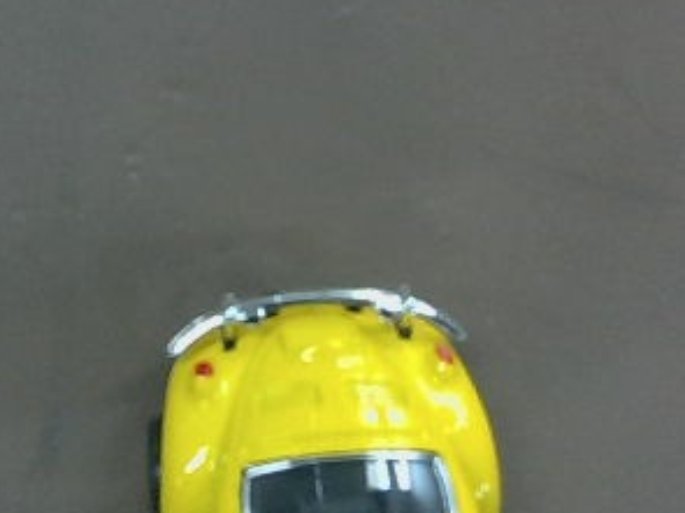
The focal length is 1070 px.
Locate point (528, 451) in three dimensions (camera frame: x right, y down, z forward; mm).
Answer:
(29, 30, 170)

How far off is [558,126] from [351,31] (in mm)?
35

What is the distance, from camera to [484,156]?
0.165 meters

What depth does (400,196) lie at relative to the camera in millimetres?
163

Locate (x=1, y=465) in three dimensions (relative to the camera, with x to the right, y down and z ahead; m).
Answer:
(-0.050, 0.031, 0.155)

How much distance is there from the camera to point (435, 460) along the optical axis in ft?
0.453

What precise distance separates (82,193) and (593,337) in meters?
0.081

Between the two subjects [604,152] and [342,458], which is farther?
[604,152]

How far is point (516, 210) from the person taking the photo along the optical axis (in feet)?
0.546

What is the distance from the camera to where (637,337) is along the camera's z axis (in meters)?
0.172

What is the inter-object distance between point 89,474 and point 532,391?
6.9 cm

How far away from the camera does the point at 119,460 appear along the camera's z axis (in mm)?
158

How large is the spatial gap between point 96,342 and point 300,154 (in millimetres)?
41

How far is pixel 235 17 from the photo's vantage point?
0.157 metres

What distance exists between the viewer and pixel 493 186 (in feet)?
0.543

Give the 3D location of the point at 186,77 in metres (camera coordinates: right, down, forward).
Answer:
(-0.023, -0.026, 0.156)

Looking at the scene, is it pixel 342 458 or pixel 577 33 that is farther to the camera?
pixel 577 33

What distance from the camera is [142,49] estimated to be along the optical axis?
0.507 ft

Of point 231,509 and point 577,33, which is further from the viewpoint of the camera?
point 577,33

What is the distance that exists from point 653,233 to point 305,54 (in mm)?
61

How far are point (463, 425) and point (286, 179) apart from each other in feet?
0.146
